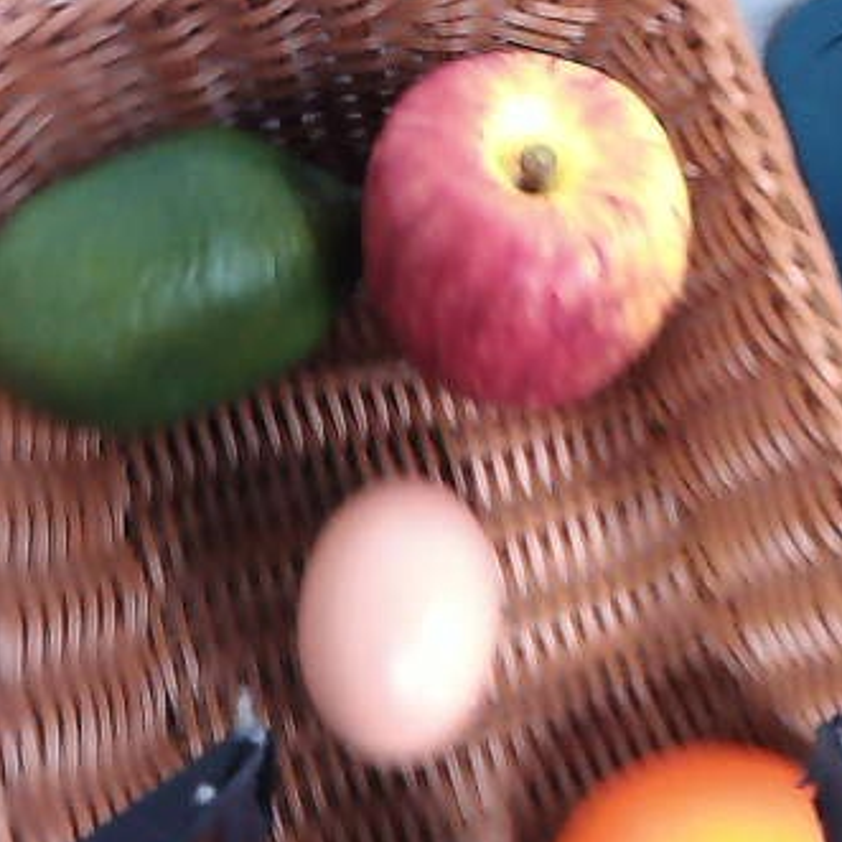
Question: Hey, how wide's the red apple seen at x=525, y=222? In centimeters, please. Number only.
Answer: 6.7

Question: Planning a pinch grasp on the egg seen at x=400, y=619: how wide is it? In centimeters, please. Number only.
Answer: 4.3

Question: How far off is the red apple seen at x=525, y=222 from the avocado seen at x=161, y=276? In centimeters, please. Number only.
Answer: 7.3

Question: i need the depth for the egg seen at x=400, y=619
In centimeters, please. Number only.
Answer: 24.0

